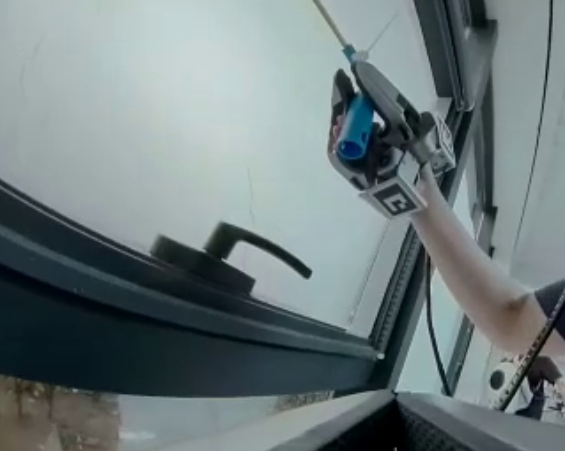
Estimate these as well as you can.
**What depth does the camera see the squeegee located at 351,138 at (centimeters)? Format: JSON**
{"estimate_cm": 29.3}

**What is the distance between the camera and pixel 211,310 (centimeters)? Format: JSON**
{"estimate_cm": 25.5}

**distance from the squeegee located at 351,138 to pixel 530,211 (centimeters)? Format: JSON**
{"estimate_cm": 257.3}

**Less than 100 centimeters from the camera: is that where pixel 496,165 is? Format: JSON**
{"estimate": false}

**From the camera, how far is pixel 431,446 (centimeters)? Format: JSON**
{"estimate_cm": 6.0}

